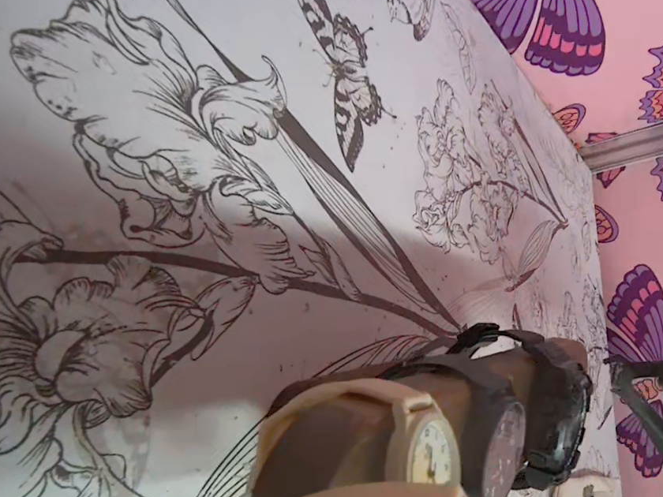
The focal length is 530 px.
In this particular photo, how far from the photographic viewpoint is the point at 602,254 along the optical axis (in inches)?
30.24

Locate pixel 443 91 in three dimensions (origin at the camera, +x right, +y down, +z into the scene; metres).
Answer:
(0.086, -0.109, 0.405)

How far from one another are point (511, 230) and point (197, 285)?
328mm

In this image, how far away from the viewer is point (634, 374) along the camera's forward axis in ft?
0.985

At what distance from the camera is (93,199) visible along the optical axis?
192 mm

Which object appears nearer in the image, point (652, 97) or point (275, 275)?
point (275, 275)

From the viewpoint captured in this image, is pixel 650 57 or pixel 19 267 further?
pixel 650 57

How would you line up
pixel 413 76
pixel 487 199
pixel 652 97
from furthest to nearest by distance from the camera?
pixel 652 97 > pixel 487 199 > pixel 413 76

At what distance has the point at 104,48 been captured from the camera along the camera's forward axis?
0.680 feet

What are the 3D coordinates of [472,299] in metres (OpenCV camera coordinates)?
(0.104, 0.035, 0.381)

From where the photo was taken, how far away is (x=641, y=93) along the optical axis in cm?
65.8

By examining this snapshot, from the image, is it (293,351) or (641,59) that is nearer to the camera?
(293,351)

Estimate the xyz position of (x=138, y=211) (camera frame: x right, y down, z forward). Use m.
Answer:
(-0.061, -0.010, 0.202)

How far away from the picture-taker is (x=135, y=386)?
18.7 cm

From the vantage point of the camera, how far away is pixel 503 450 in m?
0.173

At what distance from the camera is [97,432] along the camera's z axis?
0.175 metres

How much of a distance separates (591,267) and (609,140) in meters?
0.206

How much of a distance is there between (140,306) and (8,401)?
1.76 inches

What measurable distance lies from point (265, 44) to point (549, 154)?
437 millimetres

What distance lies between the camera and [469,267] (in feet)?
1.270

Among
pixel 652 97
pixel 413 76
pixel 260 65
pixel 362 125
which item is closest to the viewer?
pixel 260 65

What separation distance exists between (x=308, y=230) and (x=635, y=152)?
0.685m

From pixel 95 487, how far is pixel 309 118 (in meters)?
0.176
